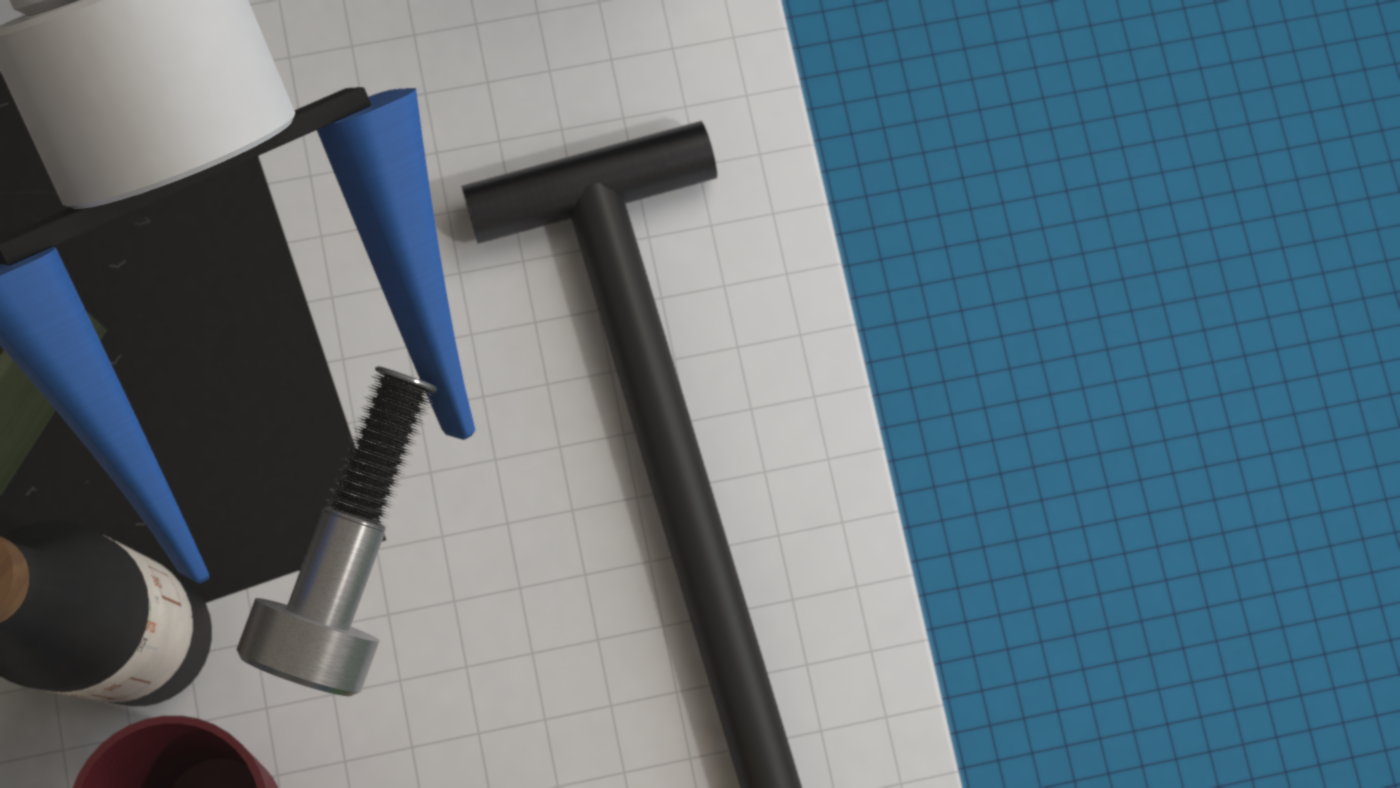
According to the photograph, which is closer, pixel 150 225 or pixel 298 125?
pixel 298 125

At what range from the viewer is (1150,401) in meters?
1.759

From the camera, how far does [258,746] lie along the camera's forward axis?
829 mm

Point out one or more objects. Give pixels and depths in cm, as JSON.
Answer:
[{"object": "hammer", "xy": [656, 405], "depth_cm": 83.9}]

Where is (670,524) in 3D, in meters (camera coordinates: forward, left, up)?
(0.834, 0.012, -0.055)

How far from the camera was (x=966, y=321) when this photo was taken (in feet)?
5.797

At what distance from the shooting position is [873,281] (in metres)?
1.771

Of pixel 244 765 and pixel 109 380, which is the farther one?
pixel 244 765

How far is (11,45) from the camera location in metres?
0.500

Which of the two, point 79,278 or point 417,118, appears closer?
point 417,118

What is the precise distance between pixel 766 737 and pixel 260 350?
0.277 m

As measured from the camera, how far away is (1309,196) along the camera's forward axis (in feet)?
5.919

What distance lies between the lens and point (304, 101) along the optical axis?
0.887m

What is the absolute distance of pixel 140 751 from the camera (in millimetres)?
759

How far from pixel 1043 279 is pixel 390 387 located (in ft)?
4.178

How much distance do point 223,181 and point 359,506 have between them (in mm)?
353

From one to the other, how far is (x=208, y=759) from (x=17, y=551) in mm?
223

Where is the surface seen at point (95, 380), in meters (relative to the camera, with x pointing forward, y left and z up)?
(0.518, 0.159, 0.004)
